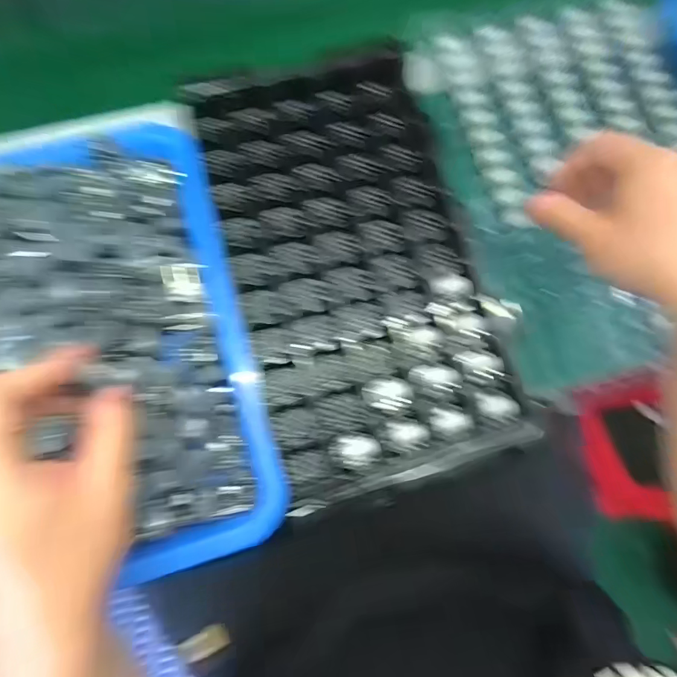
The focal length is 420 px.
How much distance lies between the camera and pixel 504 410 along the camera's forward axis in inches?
12.36

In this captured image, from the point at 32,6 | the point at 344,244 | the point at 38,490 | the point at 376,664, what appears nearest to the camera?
the point at 38,490

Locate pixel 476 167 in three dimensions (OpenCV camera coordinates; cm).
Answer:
(11.9, -14.8, 36.3)

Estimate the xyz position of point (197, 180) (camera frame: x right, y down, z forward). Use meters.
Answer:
(-0.111, -0.124, 0.330)

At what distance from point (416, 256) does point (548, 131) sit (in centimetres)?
17.3

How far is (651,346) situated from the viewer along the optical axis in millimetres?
333

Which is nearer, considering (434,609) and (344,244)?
(344,244)

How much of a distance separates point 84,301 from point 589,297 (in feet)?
1.262

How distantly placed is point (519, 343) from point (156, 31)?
29.63 inches

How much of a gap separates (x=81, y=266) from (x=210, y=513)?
0.629 feet

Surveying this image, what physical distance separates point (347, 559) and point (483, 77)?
472 mm

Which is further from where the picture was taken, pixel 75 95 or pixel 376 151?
pixel 75 95

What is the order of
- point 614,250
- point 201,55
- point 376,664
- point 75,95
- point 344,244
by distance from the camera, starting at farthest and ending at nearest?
point 201,55
point 75,95
point 376,664
point 344,244
point 614,250

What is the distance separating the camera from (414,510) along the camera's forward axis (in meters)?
0.426

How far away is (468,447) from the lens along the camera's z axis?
0.307 metres

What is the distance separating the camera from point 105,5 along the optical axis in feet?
2.046

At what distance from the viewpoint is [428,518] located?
42.1cm

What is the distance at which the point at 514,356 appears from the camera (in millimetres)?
332

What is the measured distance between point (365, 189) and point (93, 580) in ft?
1.057

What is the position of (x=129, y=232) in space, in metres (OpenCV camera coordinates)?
(-0.153, -0.078, 0.307)

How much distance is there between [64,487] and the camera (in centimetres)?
20.9

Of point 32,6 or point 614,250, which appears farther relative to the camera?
point 32,6

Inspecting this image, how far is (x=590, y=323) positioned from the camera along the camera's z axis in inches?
13.74
